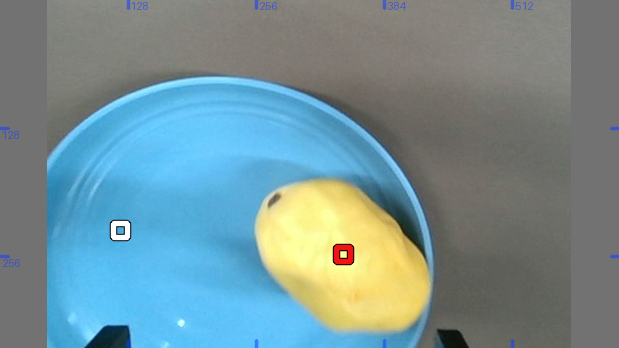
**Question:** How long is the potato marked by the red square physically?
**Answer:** 86mm

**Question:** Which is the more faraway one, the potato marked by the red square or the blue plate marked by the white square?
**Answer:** the blue plate

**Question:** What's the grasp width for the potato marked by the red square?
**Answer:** 55mm

